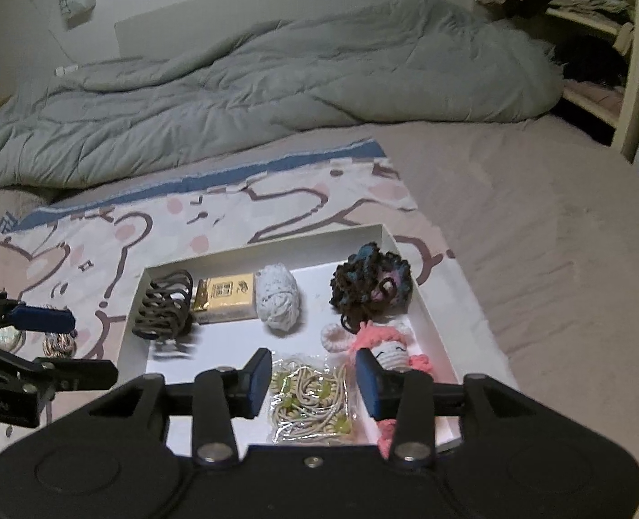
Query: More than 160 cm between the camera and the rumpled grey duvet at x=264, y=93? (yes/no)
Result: No
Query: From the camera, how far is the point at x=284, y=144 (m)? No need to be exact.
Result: 0.74 m
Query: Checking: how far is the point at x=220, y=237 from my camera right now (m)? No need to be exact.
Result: 0.50 m
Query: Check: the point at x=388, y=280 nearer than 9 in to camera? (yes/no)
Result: No
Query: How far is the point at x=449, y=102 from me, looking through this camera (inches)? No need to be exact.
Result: 30 in
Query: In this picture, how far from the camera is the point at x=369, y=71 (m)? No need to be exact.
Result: 0.78 m
